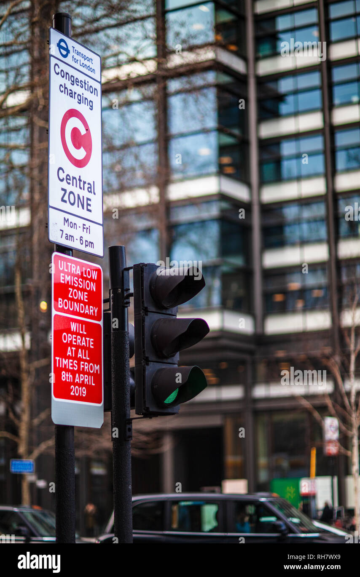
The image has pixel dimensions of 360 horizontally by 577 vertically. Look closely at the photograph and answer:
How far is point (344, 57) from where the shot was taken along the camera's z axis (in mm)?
35757

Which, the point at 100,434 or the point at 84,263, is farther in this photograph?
the point at 100,434

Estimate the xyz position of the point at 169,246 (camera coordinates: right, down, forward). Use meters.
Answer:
(-0.46, -1.80, 35.97)

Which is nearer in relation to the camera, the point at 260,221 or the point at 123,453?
the point at 123,453

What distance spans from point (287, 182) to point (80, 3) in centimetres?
2280

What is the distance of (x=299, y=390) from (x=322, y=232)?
6.82 meters

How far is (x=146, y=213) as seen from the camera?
3190 cm

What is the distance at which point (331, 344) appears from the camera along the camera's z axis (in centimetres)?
3397

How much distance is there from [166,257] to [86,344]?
2953cm

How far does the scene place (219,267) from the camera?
34.9 metres

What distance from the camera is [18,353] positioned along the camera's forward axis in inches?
1169

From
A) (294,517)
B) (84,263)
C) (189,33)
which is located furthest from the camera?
(189,33)

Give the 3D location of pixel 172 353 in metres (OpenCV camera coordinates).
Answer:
(-0.05, 0.44, 5.57)

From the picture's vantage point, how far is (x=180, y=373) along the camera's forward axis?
212 inches

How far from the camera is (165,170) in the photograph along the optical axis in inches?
953

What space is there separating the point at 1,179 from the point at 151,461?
763 inches

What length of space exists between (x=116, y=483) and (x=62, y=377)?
103cm

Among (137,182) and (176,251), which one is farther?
(176,251)

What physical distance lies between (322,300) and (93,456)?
455 inches

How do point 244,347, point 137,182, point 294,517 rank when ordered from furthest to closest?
point 244,347, point 137,182, point 294,517

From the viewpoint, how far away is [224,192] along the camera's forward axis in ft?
117

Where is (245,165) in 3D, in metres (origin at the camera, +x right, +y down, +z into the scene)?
(2.95, -5.53, 37.69)

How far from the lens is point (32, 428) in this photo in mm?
26870
